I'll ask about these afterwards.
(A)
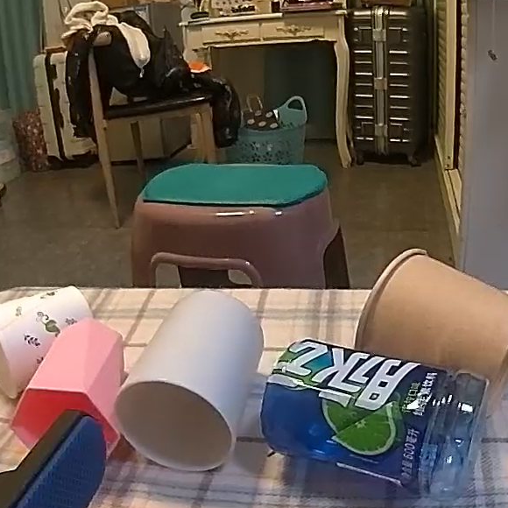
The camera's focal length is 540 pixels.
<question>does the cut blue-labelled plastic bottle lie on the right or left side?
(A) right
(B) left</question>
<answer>A</answer>
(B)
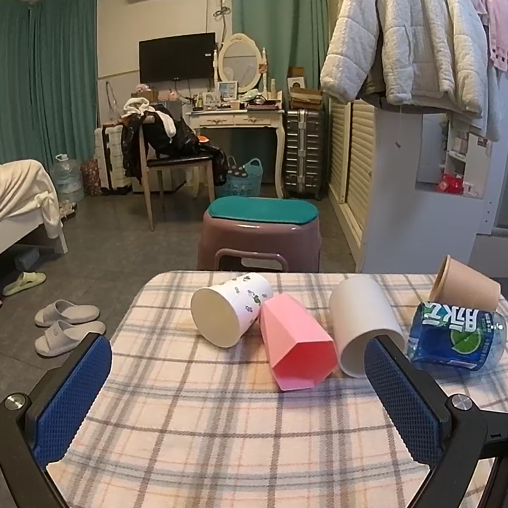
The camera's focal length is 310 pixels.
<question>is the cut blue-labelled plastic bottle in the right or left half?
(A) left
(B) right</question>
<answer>B</answer>
